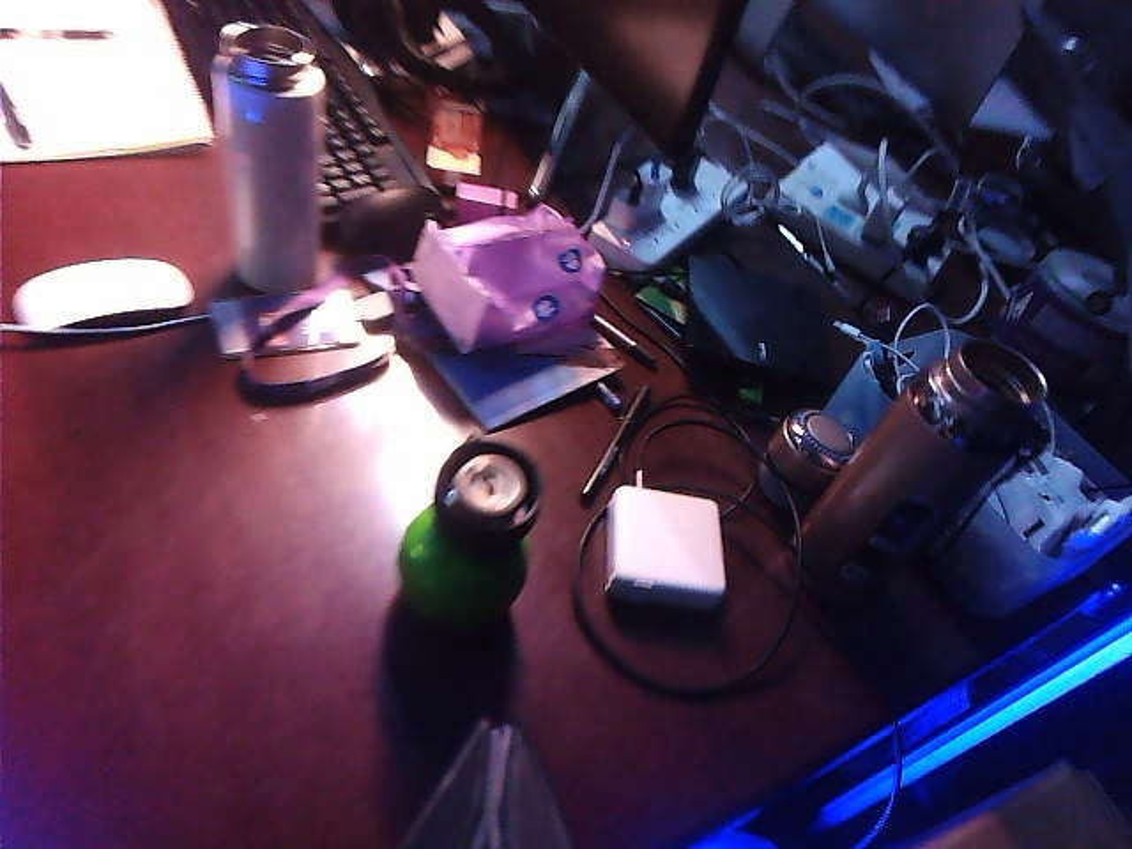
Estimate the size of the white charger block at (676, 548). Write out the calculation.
Real size ≈ 8.4 cm
Endpoints: (608, 544), (722, 552)
Apparent size = √((722 − 608)² + (552 − 544)²) = 114 px
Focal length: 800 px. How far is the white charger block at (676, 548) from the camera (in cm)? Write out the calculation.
Distance from the camera = focal length × real size ÷ apparent size = 800 × 8.4 ÷ 114 = 58.9 cm
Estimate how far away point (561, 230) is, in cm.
67.9
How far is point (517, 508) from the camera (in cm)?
45.3
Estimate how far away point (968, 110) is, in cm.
107.0
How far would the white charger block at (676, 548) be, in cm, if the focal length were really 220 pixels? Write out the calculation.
Distance from the camera = focal length × real size ÷ apparent size = 220 × 8.4 ÷ 114 = 16.2 cm
